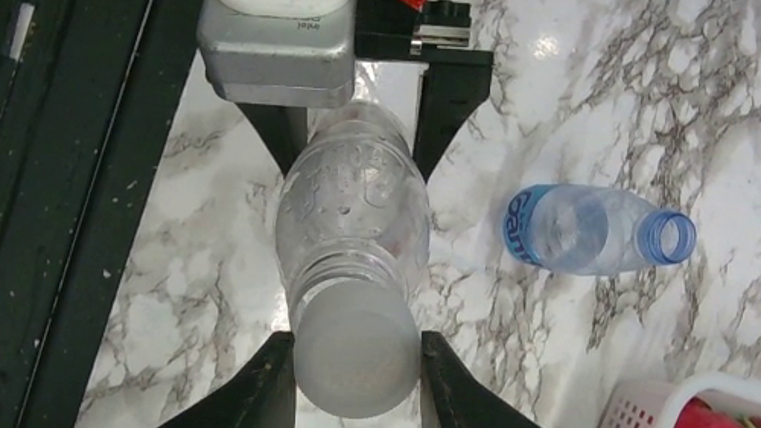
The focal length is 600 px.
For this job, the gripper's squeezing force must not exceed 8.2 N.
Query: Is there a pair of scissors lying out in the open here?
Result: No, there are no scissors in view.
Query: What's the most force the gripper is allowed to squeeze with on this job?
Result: 8.2 N
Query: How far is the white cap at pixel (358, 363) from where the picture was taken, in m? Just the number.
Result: 0.139
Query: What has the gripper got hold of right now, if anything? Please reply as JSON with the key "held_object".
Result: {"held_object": "clear plastic bottle with a white cap"}
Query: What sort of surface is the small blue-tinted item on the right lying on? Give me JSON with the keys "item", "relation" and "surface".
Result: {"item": "blue-tinted plastic bottle", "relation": "on", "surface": "white and grey marble-patterned surface"}
